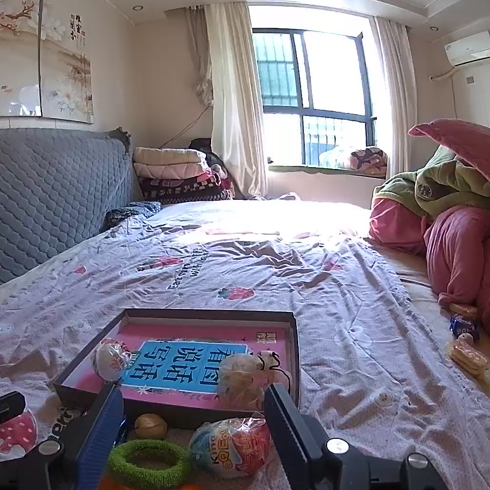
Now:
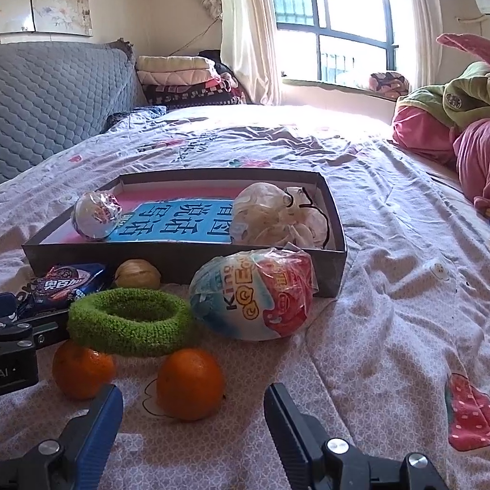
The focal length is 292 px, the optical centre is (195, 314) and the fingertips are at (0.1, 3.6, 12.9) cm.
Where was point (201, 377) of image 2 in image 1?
out of view
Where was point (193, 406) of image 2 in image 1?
out of view
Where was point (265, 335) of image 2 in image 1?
[238, 474]
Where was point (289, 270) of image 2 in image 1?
[253, 437]
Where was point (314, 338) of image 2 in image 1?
[272, 472]
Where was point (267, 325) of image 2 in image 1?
[238, 470]
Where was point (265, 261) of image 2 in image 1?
[237, 433]
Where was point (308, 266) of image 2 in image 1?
[267, 429]
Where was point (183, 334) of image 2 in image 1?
[185, 476]
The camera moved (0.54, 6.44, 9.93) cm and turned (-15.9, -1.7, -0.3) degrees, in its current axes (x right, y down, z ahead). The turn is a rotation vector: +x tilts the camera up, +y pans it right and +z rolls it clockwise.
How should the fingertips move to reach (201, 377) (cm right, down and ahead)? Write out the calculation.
In image 1: out of view, so can't triangulate
Depth by eye ≈ 14.2 cm
Right of the camera = (x − centre x) × depth ÷ focal length = (201 − 195) × 14.2 ÷ 292 = 0.3 cm
Down from the camera = (y − centre y) × depth ÷ focal length = (377 − 314) × 14.2 ÷ 292 = 3.1 cm
From the fingertips = (right, down, depth) − fingertips = (0.3, 3.1, 14.2) − (0.1, 3.6, 12.9) = (0.2, -0.5, 1.3) cm
Between the fingers? maybe
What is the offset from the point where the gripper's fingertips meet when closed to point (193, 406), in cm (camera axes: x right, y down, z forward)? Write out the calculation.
In image 1: out of view, so can't triangulate
Depth by eye ≈ 14.1 cm
Right of the camera ≈ -0.1 cm
Down from the camera ≈ 4.6 cm
From the fingertips = (right, down, depth) − fingertips = (-0.1, 4.6, 14.1) − (0.1, 3.6, 12.9) = (-0.2, 1.0, 1.2) cm
Between the fingers? maybe
